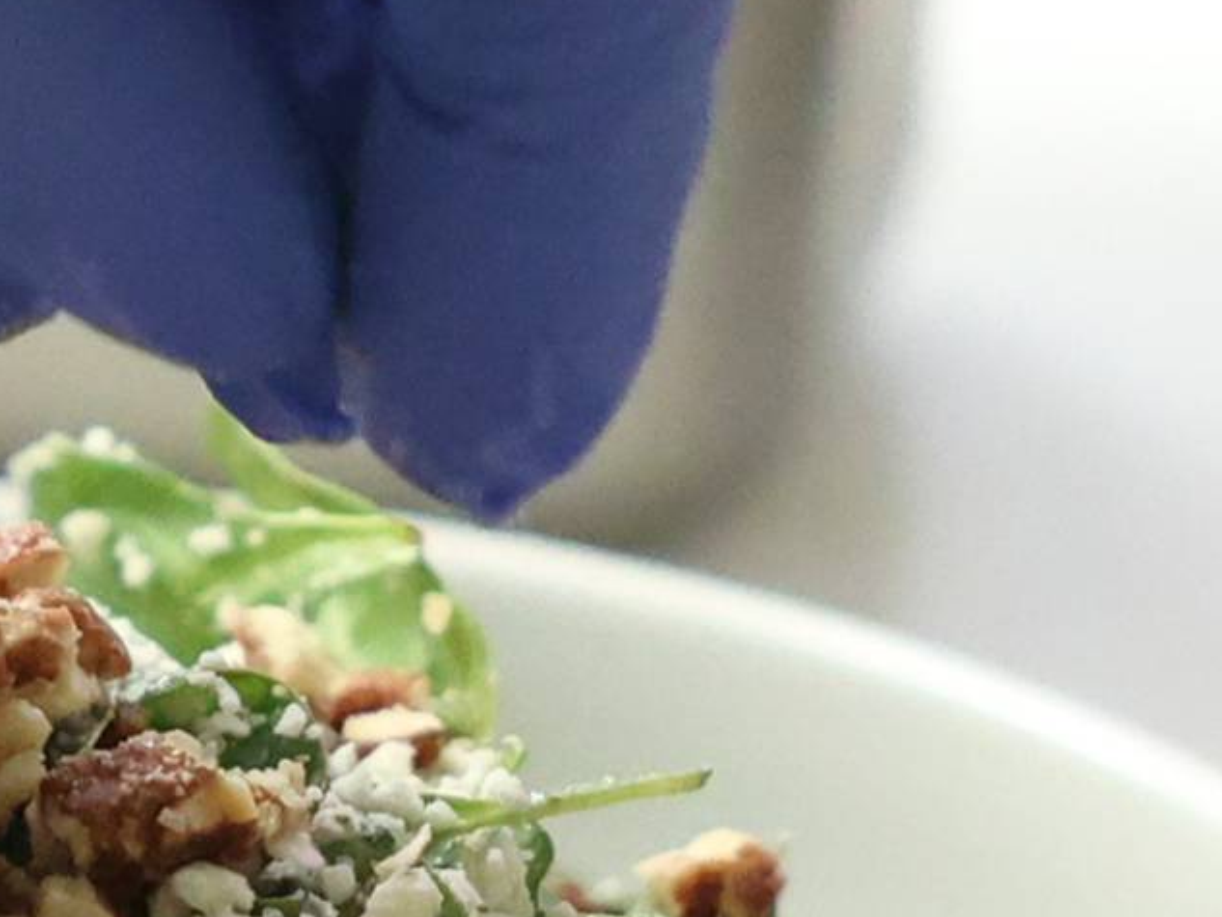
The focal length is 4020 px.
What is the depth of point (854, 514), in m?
0.433
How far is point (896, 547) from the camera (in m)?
0.429
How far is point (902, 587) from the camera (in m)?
0.423
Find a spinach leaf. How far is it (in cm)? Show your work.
Pixel: (257, 562)
Opposite edges: (12, 468), (491, 657)
Span in the image = sqrt((491 - 12)^2 + (657 - 468)^2) = 515 px
Real span: about 4.0 cm
Depth = focal length * real span / span in the image = 4020 * 4.0 / 515 = 31.2 cm
